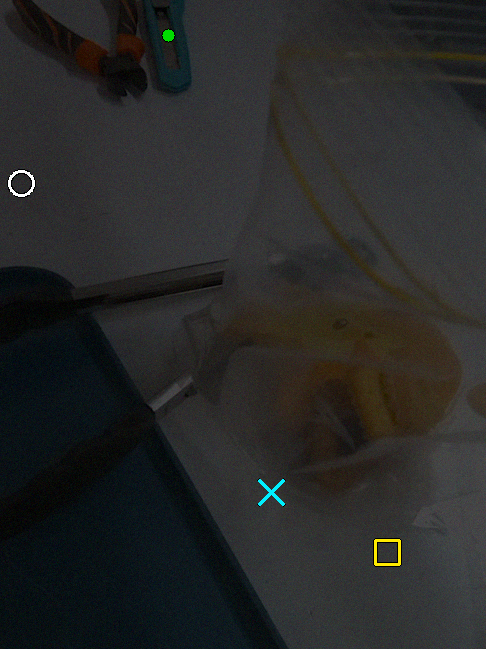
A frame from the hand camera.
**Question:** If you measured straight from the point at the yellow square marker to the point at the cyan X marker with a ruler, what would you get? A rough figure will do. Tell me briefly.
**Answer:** 5 cm

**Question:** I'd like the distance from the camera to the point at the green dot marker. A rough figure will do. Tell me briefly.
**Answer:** The depth is 41 cm.

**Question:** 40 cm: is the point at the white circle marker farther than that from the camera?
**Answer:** No.

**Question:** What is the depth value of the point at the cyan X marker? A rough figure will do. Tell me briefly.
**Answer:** I'd say 22 cm.

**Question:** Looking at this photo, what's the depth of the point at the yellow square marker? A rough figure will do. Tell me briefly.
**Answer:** The camera is 21 cm from the point at the yellow square marker.

